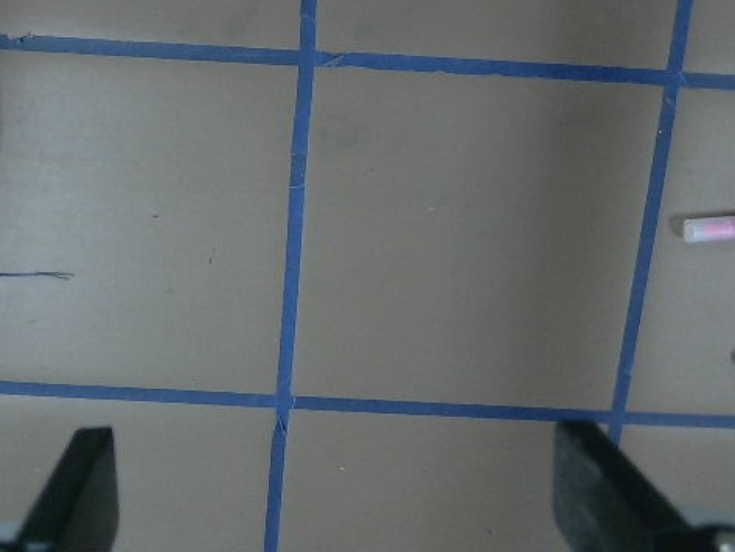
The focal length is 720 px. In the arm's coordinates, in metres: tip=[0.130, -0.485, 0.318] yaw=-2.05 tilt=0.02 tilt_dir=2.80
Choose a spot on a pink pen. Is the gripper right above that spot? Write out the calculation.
Pink pen: at (728, 224)
Going straight down, the gripper lands at: (294, 201)
Error right in the picture ≈ 0.286 m
Error up in the picture ≈ -0.021 m
Picture right, in the arm's axes = (cos(yaw), sin(yaw)) = (cos(-2.05), sin(-2.05)) = (-0.461, -0.887)
Picture up, in the arm's axes = (-sin(yaw), cos(yaw)) = (0.887, -0.461)
Move = error right * picture right + error up * picture up = 0.286 * (-0.461, -0.887) + (-0.021) * (0.887, -0.461) = (-0.150, -0.244) m
Goal = tip + move = (0.130, -0.485) + (-0.150, -0.244) = (-0.020, -0.729) m
Distance to move = sqrt((-0.150)^2 + (-0.244)^2) = 0.286 m
Lined up (within 0.02 m)? 0.286 >= 0.02, so no
